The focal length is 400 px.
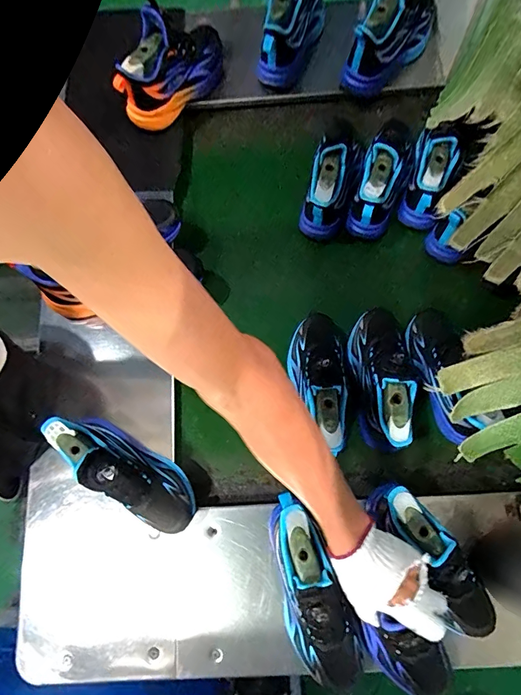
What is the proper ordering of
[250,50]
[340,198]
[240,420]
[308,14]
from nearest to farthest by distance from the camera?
[240,420] → [340,198] → [308,14] → [250,50]

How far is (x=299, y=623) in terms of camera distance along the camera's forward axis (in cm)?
49.3

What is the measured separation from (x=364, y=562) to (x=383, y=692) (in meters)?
1.15

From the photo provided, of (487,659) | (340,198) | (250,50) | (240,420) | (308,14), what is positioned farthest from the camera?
(250,50)

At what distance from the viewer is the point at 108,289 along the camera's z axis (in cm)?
25.9

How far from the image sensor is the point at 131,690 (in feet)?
2.00

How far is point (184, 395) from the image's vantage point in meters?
0.69

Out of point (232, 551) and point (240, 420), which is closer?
point (240, 420)

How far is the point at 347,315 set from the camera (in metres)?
0.81

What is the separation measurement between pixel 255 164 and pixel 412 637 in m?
0.83

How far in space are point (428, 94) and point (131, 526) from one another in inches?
38.29

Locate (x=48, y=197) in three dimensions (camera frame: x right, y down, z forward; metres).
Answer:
(-0.113, -0.078, 0.227)

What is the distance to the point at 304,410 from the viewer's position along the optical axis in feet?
1.27

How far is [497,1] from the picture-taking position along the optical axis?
2.204 feet

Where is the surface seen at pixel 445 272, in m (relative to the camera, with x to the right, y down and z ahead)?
(0.326, -0.126, 0.715)

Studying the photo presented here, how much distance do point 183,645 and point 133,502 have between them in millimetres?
231

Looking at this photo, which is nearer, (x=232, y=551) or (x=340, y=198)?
(x=232, y=551)

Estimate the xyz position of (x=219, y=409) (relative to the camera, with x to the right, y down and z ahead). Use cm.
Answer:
(-4.1, 6.4, 39.5)

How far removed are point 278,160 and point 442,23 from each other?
0.41 meters

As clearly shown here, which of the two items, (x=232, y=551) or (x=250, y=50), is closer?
(x=232, y=551)

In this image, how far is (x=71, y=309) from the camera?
68.1 centimetres

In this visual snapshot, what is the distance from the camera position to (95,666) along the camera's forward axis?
20.75 inches

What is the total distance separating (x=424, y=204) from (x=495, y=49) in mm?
247
